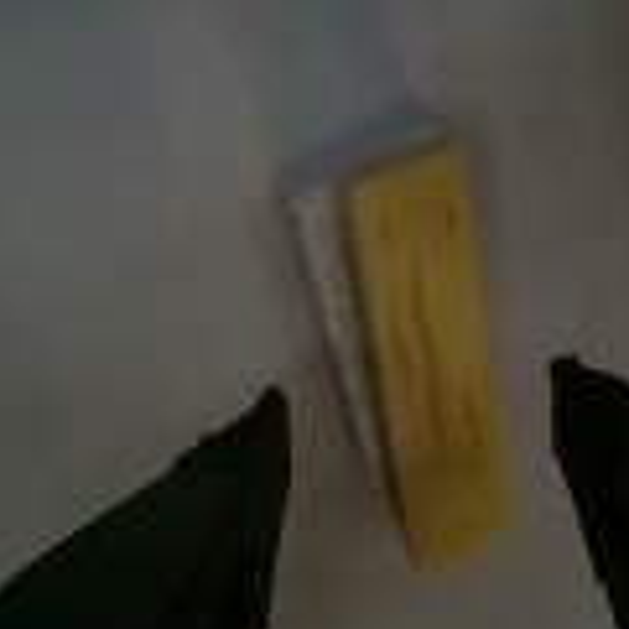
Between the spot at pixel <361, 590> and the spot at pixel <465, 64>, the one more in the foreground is the spot at pixel <465, 64>.
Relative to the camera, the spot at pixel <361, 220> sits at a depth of 16.9 centimeters.
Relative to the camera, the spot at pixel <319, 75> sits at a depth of 18.3 centimeters.
